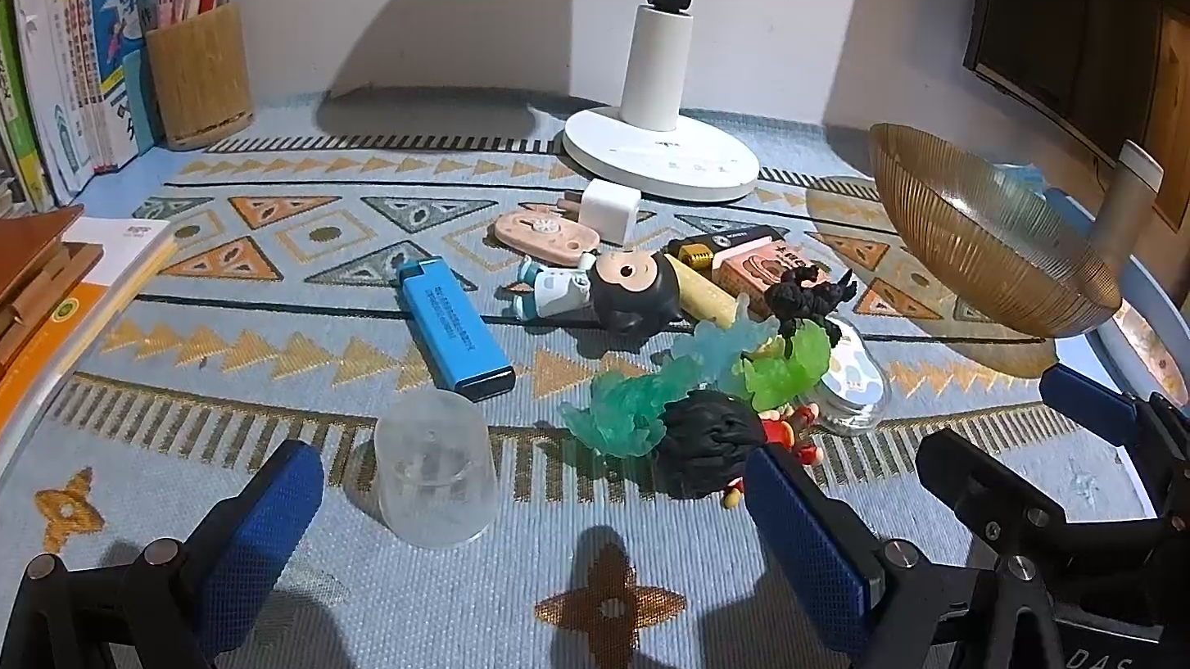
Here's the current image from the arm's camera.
- Stretching a string straight from the camera to each, which of the white charger cube seen at <608, 203> or the black-haired doll needs less string?
= the black-haired doll
- A helper must lay a rope straight from the camera to one object. Which requires the shortest rope, the white charger cube seen at <608, 203> or the black-haired doll?
= the black-haired doll
- If this photo were rotated 90 degrees clockwise, would the black-haired doll be above or below the blue lighter?
= below
- In the camera image, is it false that the black-haired doll isn't on the blue lighter's left?
= no
